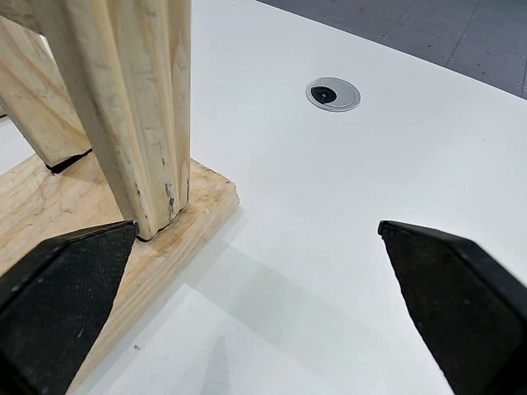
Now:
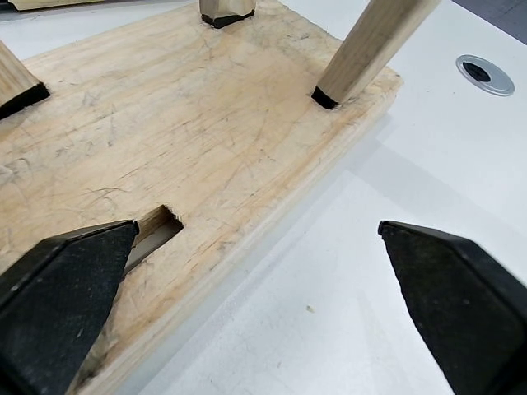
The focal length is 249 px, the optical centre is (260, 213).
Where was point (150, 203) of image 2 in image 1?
hidden
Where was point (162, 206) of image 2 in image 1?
hidden
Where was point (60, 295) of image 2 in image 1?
on the gripper
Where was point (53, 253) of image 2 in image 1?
on the gripper
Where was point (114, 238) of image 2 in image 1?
on the gripper
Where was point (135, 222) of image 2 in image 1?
on the gripper
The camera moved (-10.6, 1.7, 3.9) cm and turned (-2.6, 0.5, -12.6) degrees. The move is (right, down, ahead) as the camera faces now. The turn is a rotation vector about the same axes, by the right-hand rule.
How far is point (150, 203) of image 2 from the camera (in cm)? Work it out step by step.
In image 1: hidden, so can't triangulate
Estimated depth ~ 10.6 cm
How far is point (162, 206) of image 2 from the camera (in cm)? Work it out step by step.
In image 1: hidden, so can't triangulate
Estimated depth ~ 10.4 cm
